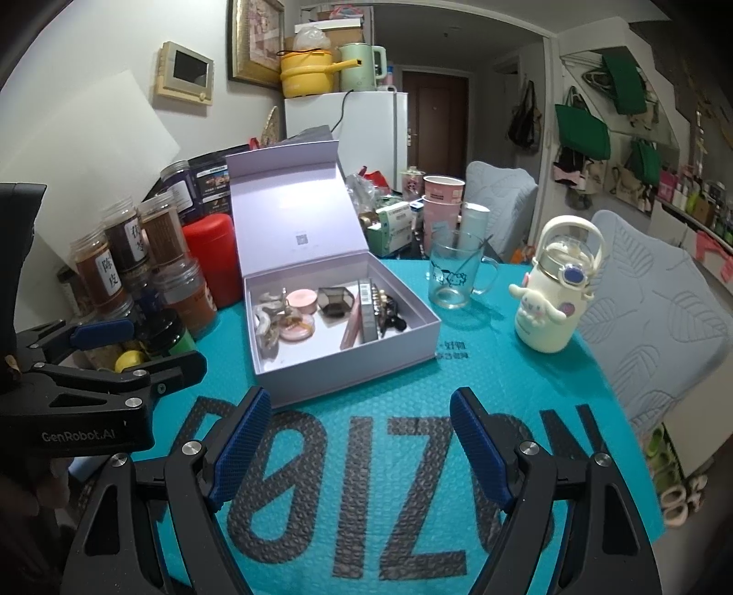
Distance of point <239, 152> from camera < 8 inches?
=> No.
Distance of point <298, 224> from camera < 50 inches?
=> Yes.
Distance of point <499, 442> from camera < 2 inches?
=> No.
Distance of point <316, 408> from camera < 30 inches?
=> Yes.
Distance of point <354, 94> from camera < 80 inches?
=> Yes.
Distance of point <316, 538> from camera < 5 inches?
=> No.
